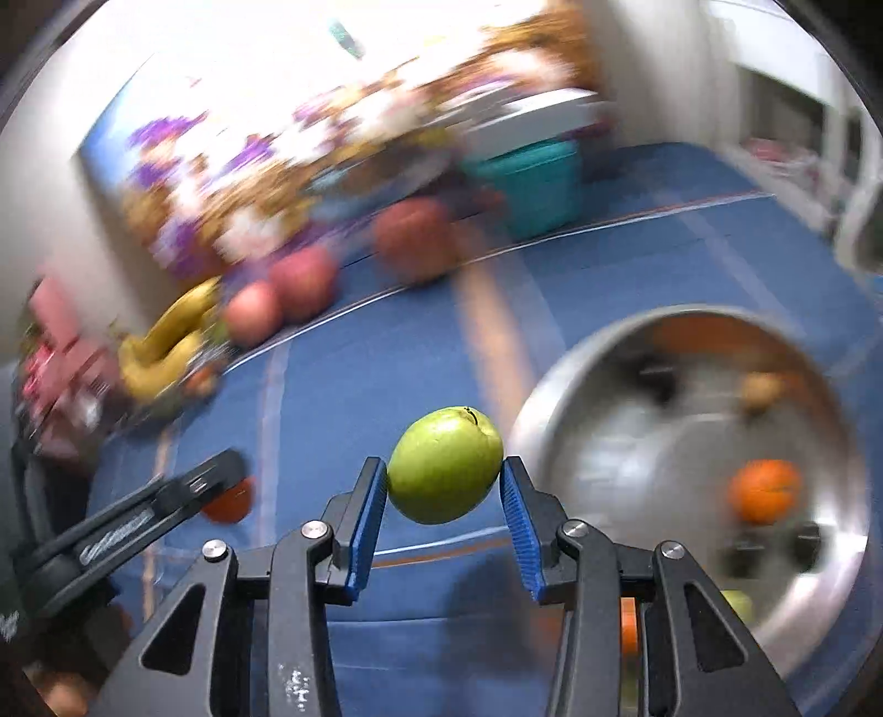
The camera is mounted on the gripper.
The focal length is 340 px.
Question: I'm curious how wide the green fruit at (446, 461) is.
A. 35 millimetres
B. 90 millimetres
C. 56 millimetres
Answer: A

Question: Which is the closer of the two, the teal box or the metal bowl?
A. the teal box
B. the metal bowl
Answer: B

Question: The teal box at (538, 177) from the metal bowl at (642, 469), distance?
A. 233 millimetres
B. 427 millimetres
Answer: A

